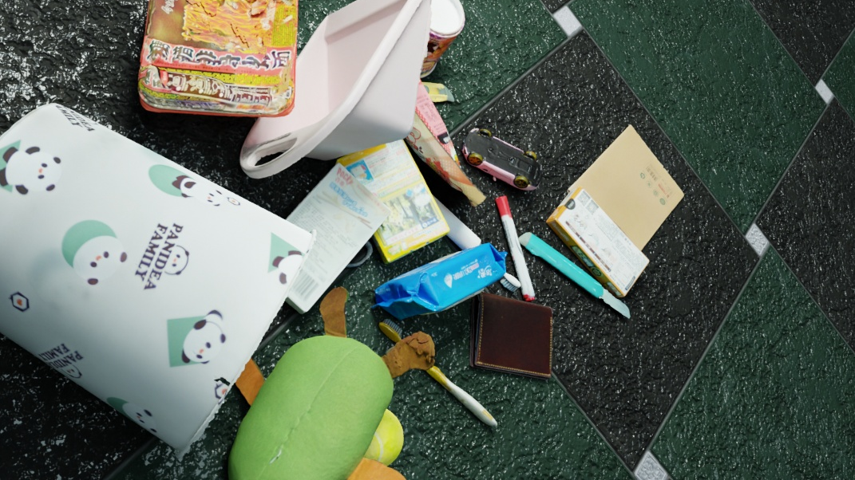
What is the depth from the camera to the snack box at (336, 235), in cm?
82.1
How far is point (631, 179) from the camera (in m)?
1.133
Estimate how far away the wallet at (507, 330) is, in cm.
93.3
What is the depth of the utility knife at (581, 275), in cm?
102.1
